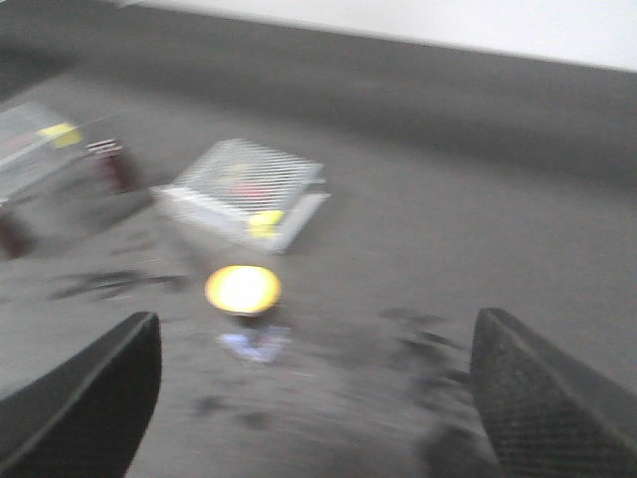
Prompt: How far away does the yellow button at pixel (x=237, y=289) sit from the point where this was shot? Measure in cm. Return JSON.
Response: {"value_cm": 34.3}

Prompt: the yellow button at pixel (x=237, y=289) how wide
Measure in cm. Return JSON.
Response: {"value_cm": 3.6}

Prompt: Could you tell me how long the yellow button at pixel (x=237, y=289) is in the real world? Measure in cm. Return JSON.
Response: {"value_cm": 6.6}

